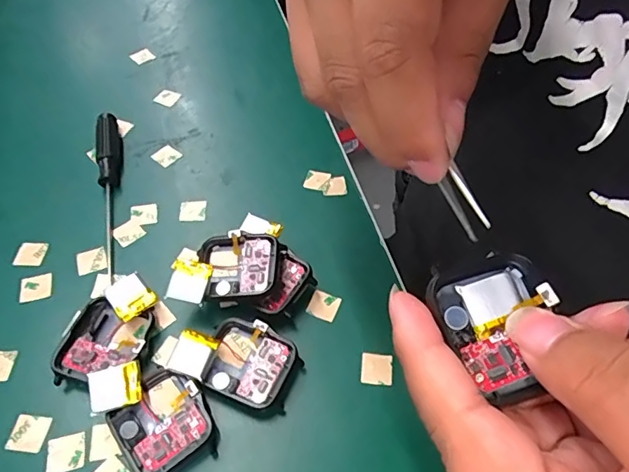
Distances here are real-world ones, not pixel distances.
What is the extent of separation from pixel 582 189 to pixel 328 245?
138 millimetres

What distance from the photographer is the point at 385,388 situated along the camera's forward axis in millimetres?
234

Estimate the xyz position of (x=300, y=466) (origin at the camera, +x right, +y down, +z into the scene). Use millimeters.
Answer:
(-6, 104, 216)

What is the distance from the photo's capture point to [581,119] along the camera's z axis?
198mm

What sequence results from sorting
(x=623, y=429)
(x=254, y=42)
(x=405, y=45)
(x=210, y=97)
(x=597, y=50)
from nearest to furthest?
(x=623, y=429) < (x=405, y=45) < (x=597, y=50) < (x=210, y=97) < (x=254, y=42)

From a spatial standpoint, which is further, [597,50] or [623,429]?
[597,50]

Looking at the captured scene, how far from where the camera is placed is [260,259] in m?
0.254

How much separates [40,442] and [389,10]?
0.227 metres

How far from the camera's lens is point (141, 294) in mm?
245

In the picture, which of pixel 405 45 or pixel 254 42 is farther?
pixel 254 42

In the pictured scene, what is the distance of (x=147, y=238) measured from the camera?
11.22 inches

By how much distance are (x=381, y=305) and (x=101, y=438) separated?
0.149 m

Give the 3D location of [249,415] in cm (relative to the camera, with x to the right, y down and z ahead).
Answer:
(-3.1, 8.5, 22.8)

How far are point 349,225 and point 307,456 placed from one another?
0.440 feet

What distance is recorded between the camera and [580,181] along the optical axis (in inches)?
8.01

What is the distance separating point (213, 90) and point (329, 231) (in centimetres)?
15.5

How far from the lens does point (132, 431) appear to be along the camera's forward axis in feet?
0.693

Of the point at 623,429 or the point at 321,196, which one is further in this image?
the point at 321,196

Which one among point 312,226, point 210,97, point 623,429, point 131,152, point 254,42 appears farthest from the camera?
point 254,42

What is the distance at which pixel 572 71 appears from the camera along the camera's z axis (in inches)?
7.81

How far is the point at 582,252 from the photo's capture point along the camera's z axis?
20.1 centimetres

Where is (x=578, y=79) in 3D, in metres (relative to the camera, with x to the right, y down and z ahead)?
(0.110, -0.065, 0.197)

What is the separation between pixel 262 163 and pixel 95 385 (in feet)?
0.552
